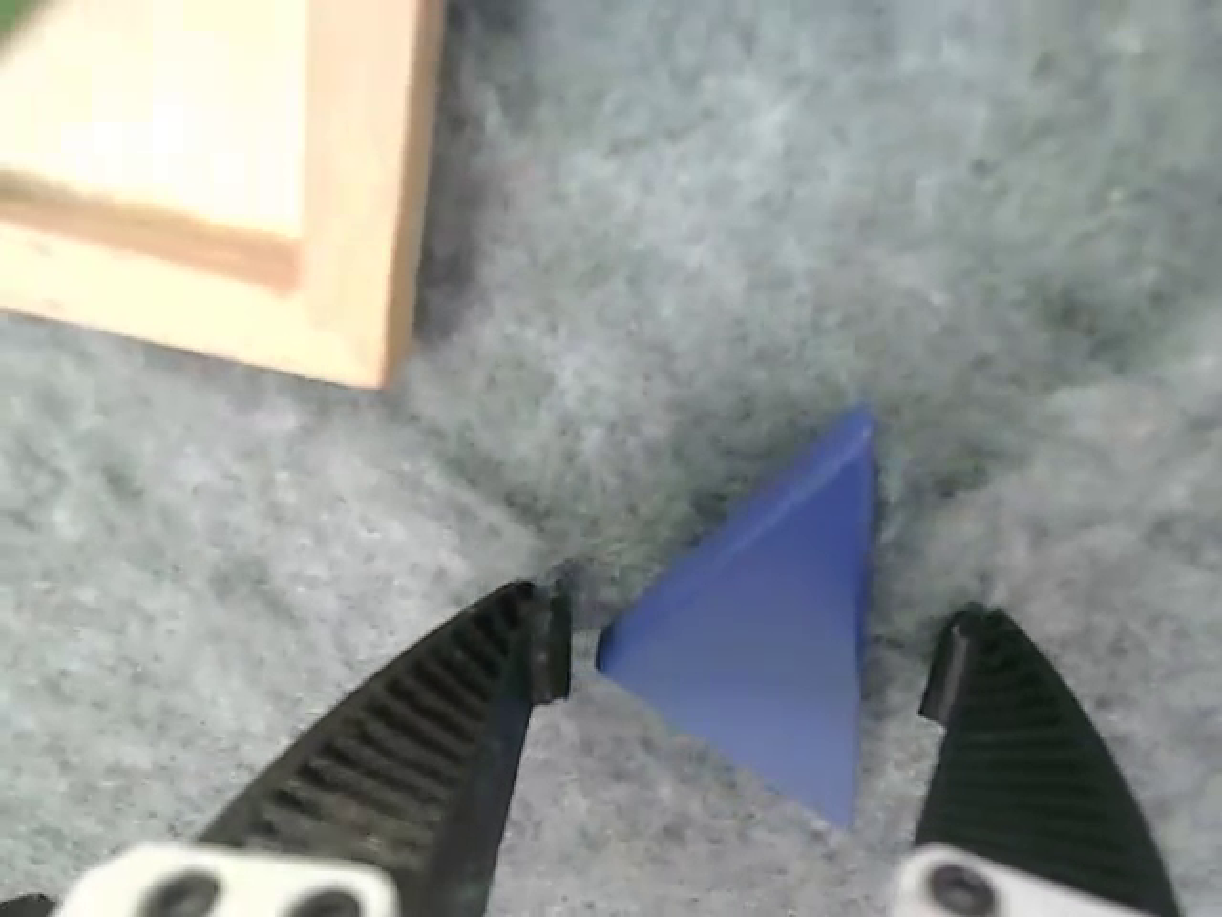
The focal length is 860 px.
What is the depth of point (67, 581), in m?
0.13
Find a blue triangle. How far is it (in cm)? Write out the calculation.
Pixel: (745, 644)
Edge pixels: (637, 603), (864, 617)
Apparent size = sqrt((864 - 637)**2 + (617 - 603)**2) = 227 px
Real size ~ 3.0 cm
Depth = focal length * real size / apparent size = 860 * 3.0 / 227 = 11.4 cm
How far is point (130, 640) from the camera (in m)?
0.13
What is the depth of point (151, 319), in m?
0.10
